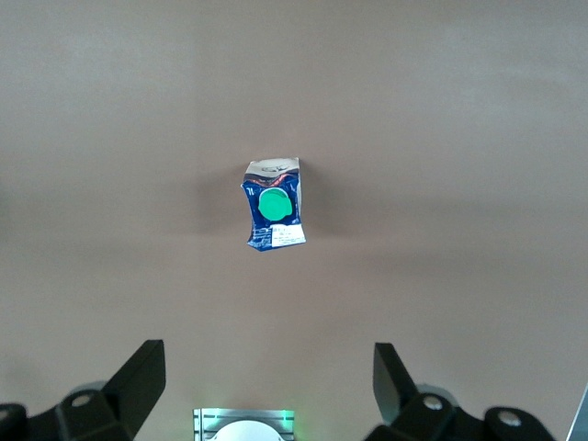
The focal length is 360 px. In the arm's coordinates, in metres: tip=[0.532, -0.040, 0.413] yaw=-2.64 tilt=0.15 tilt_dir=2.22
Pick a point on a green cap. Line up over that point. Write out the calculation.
Green cap: at (274, 201)
Where the gripper would land: (278, 224)
Error right in the picture: about -0.004 m
Error up in the picture: about 0.026 m
Picture right, in the arm's axes = (cos(yaw), sin(yaw)) = (cos(-2.64), sin(-2.64)) = (-0.877, -0.481)
Picture up, in the arm's axes = (-sin(yaw), cos(yaw)) = (0.481, -0.877)
Move = error right * picture right + error up * picture up = -0.004 * (-0.877, -0.481) + 0.026 * (0.481, -0.877) = (0.016, -0.021) m
New position = tip + move = (0.532, -0.040) + (0.016, -0.021) = (0.548, -0.061) m
Length of the move = sqrt(0.016^2 + (-0.021)^2) = 0.026 m
Lined up to begin with (within 0.02 m)? 0.026 >= 0.02, so no
